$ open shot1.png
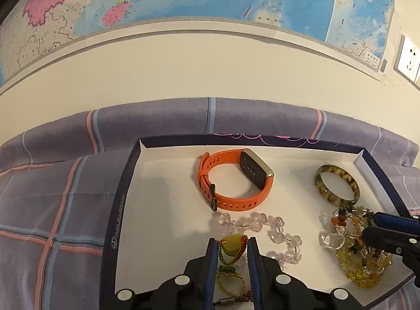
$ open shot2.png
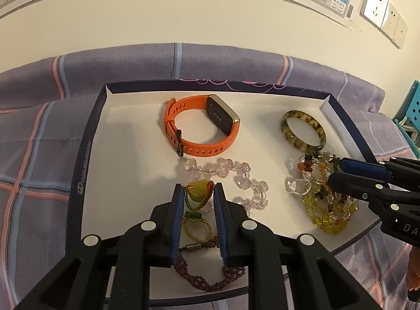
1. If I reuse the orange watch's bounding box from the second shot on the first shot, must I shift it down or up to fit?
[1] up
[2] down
[2]
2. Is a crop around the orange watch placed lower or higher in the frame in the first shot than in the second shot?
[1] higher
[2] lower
[2]
